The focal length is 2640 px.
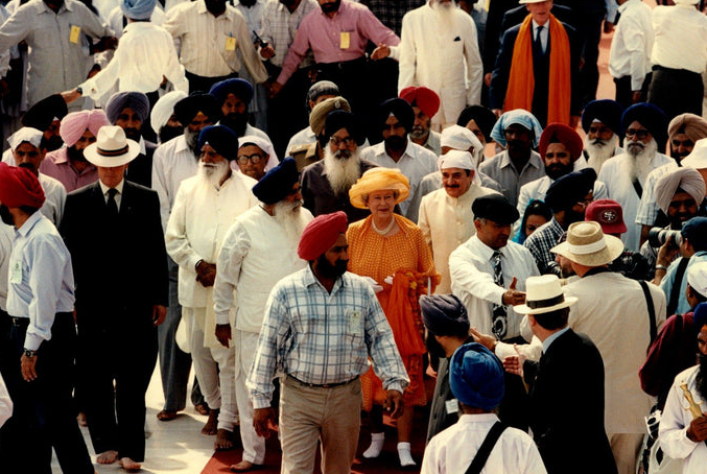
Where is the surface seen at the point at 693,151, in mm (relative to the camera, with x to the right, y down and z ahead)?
(2180, -545, 16897)

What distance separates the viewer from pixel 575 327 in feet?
41.0

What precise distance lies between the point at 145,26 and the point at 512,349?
9.73 metres

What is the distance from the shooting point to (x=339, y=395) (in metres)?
12.4

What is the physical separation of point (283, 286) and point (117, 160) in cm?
341

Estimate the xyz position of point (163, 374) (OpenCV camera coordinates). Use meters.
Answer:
(-1.23, 0.89, 17.08)

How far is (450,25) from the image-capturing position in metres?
21.7

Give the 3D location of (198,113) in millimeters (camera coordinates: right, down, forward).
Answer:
(-1045, -836, 17856)

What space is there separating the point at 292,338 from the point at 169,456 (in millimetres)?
3455

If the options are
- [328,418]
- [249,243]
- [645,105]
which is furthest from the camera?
[645,105]

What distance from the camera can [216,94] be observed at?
18.1 metres

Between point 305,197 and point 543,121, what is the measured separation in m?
5.33

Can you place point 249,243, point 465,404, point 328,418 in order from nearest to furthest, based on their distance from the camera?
1. point 465,404
2. point 328,418
3. point 249,243

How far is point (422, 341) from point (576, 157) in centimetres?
251

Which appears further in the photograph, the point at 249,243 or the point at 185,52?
the point at 185,52

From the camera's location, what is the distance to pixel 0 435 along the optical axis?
46.5 ft

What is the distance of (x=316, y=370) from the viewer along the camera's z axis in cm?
1222

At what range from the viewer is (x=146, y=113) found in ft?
60.8

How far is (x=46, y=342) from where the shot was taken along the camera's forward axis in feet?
44.5

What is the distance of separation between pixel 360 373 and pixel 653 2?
24684mm

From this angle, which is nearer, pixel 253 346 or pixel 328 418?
pixel 328 418

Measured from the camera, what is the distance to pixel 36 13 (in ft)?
73.6

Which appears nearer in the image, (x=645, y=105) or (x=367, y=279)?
(x=367, y=279)
